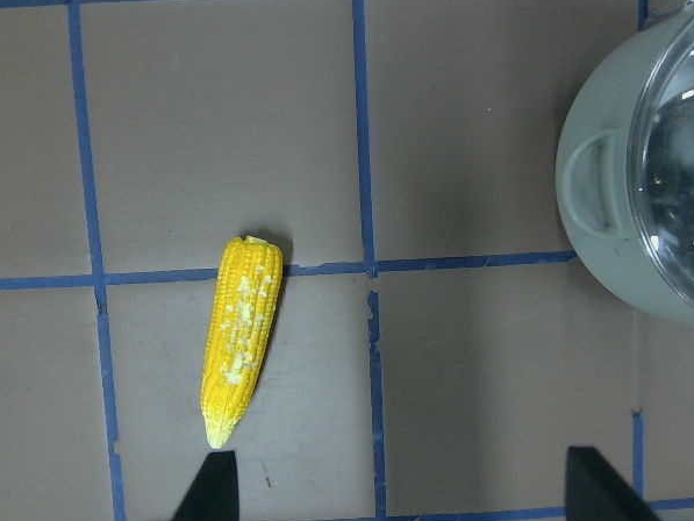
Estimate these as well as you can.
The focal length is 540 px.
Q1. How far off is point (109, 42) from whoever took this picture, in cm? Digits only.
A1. 46.0

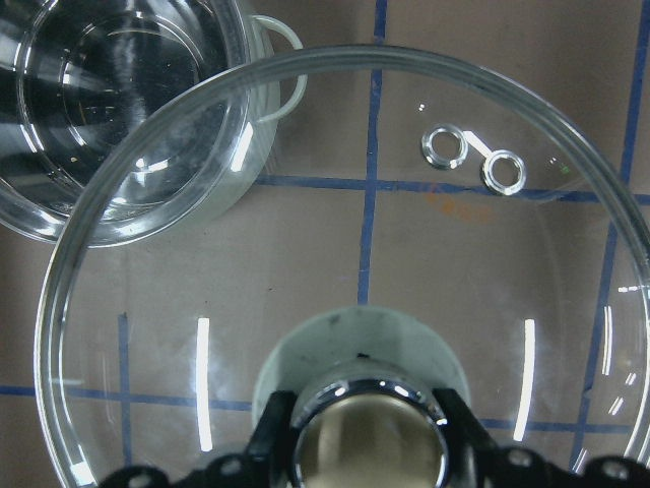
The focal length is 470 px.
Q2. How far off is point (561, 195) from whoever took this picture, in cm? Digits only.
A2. 44.7

